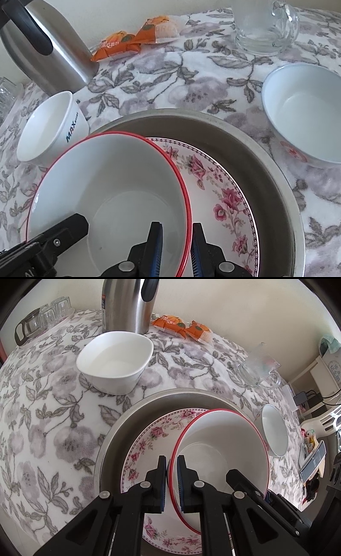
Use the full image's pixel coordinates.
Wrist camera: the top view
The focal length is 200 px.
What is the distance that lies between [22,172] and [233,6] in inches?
17.67

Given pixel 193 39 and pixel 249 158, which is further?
pixel 193 39

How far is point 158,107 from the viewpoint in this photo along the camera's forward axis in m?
0.264

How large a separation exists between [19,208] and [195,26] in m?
0.470

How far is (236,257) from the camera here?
10.8 cm

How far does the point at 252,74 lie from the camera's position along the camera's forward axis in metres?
0.247

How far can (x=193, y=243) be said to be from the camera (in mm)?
89

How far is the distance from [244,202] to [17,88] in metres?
0.723

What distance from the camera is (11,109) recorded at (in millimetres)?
467

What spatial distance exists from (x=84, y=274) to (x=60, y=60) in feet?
1.118

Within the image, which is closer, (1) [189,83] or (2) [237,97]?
(2) [237,97]

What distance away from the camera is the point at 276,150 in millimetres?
183

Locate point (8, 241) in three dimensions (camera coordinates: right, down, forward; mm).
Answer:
(-289, 162, 232)

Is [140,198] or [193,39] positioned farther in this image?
[193,39]

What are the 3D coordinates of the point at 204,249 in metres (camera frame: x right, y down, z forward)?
(0.016, 0.051, 0.081)

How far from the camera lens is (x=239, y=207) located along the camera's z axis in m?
0.115

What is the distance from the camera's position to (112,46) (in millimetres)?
351
